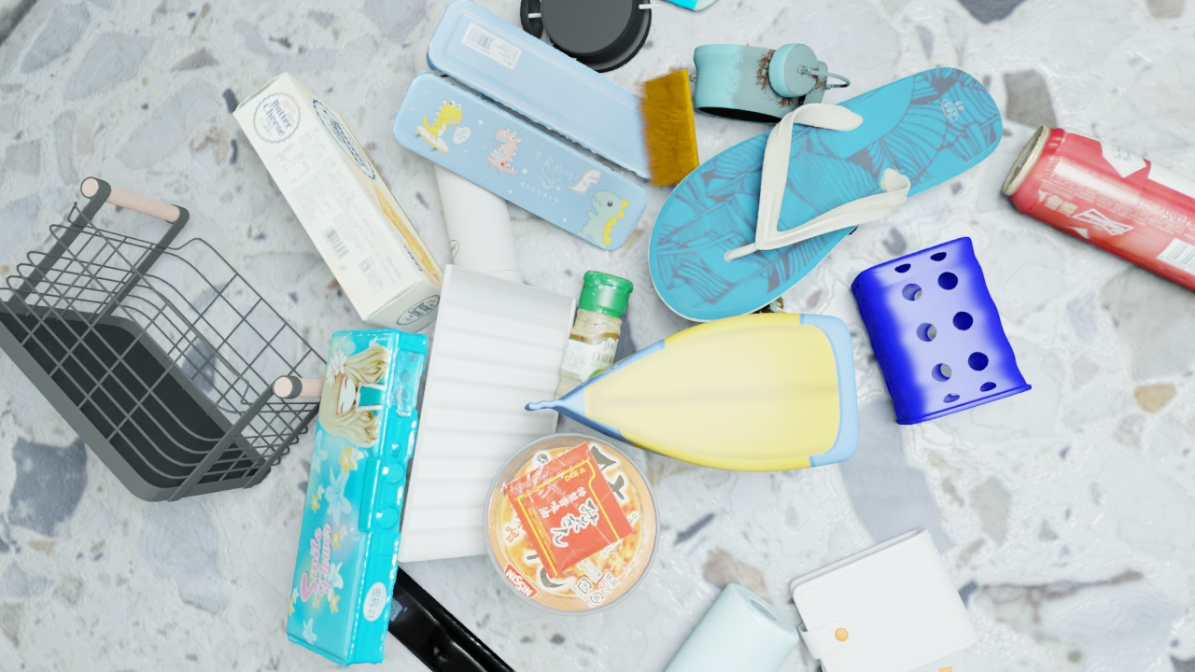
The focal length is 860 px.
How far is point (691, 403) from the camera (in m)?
0.545
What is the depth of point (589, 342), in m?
0.667
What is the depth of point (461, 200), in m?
0.688
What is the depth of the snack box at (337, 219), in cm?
70.3
